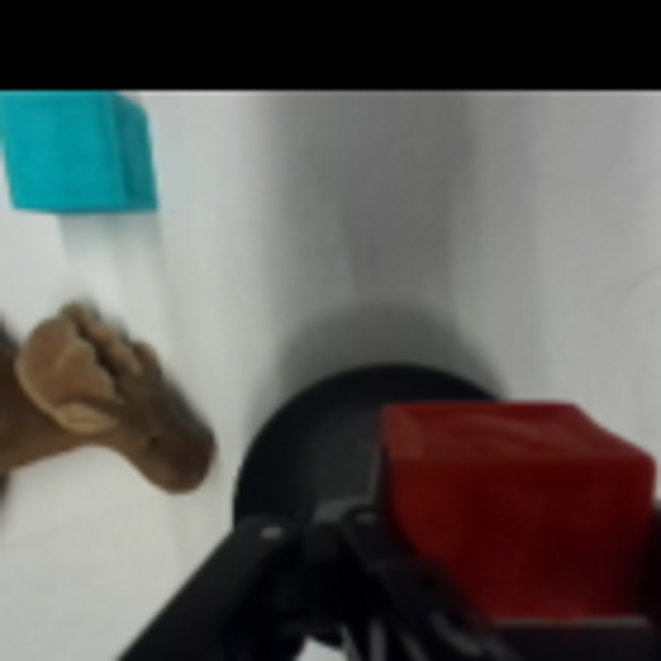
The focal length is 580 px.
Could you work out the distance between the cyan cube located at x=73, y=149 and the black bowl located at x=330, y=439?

~205 mm.

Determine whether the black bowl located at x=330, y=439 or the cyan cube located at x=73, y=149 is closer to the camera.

The cyan cube.

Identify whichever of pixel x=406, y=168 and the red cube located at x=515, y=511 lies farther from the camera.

Pixel x=406, y=168.

